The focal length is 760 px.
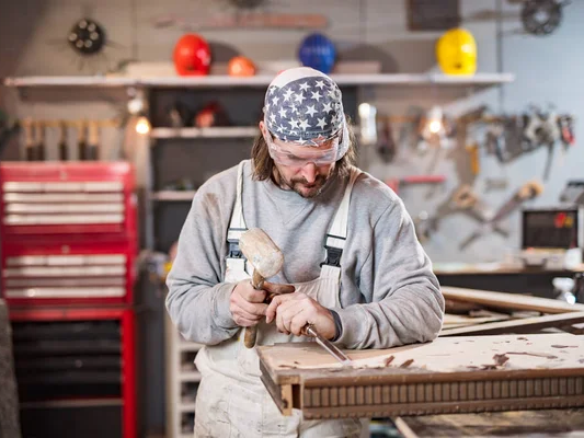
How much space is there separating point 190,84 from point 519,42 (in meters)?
2.49

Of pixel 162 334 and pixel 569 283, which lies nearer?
pixel 569 283

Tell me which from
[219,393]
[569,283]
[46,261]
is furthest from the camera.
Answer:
[46,261]

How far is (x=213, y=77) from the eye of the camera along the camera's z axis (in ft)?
17.0

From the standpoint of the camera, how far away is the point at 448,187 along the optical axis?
18.5 feet

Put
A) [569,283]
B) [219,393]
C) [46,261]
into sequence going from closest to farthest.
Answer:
[219,393], [569,283], [46,261]

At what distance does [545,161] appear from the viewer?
5.65m

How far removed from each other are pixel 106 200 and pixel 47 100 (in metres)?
1.15

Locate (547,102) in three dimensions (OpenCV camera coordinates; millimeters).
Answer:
(1912, -874, 5679)

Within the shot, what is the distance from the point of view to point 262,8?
5.61 meters

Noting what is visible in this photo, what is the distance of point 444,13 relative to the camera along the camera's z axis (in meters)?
5.66

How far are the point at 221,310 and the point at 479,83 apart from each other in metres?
4.25

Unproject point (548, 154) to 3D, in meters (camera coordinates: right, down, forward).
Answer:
(1.91, -0.48, 5.65)

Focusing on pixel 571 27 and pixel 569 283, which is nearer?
pixel 569 283

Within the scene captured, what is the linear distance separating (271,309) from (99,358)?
3.38 meters

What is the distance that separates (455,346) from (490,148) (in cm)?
411

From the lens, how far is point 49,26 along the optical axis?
557 cm

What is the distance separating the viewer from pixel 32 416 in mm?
5050

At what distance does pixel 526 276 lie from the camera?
4.80 meters

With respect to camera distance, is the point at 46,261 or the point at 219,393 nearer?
the point at 219,393

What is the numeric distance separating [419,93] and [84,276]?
2702 millimetres

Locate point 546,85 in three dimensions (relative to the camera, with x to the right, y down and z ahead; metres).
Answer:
(1.91, -1.00, 5.69)

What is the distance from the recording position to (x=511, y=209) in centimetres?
564
